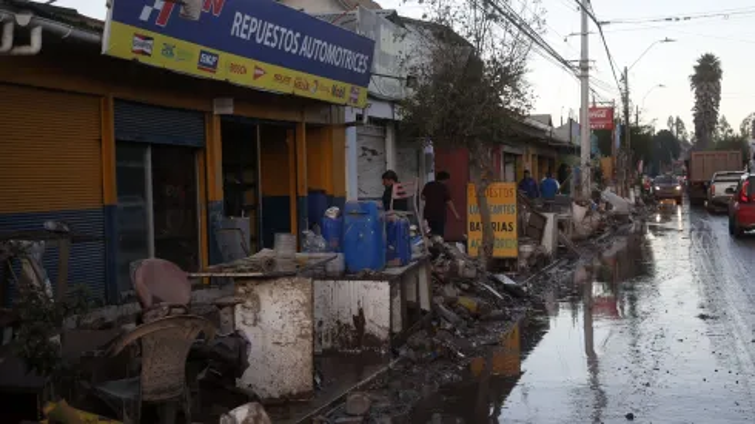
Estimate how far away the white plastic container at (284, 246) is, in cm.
764.8
